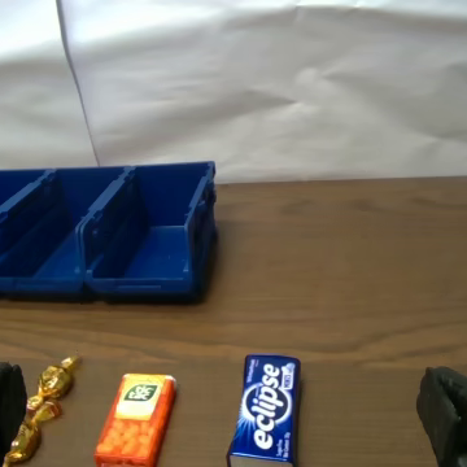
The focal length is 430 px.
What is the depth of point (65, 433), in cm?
28.6
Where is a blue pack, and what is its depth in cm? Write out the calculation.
Pixel: (263, 445)
Endpoints: (240, 410), (297, 413)
Apparent size = sqrt((297 - 240)**2 + (413 - 410)**2) = 57 px
True size ~ 3.5 cm
Depth = focal length * true size / apparent size = 430 * 3.5 / 57 = 26.4 cm
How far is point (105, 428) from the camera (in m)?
0.267
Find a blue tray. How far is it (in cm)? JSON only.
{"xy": [103, 231], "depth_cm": 40.3}
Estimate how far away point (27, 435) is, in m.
0.090
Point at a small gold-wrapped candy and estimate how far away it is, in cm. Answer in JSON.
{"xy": [25, 445], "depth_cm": 8.9}
